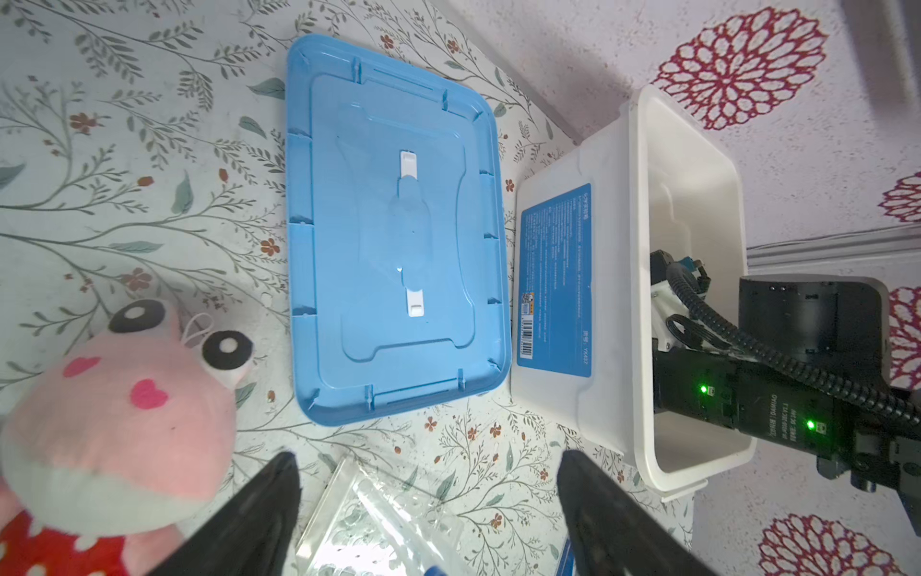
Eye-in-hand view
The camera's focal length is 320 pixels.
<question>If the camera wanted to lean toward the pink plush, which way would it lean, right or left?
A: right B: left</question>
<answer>B</answer>
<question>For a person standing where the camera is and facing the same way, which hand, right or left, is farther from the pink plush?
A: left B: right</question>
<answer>B</answer>
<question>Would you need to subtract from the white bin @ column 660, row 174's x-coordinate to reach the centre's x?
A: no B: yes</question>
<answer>B</answer>
